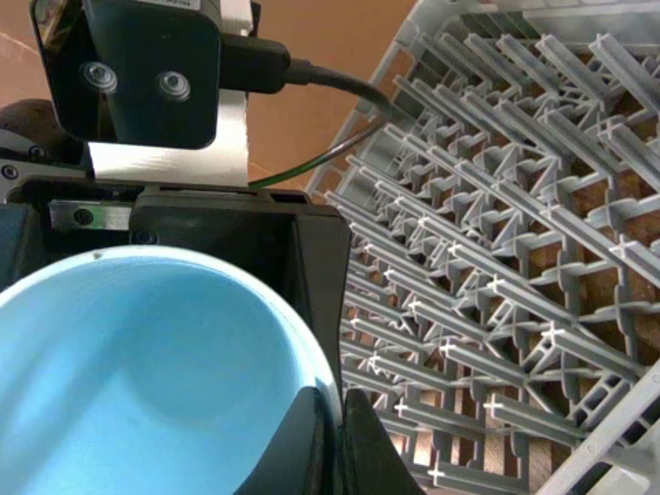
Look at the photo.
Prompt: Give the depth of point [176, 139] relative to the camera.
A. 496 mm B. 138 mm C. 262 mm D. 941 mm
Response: B

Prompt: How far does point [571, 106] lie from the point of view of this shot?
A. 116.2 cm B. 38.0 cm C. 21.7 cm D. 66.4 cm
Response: B

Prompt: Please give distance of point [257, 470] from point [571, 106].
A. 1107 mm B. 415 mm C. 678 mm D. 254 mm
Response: B

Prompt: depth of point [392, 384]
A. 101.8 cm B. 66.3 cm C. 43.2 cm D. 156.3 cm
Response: C

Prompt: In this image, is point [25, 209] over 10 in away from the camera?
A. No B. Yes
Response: A

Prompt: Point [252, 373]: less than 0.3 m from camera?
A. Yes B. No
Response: A

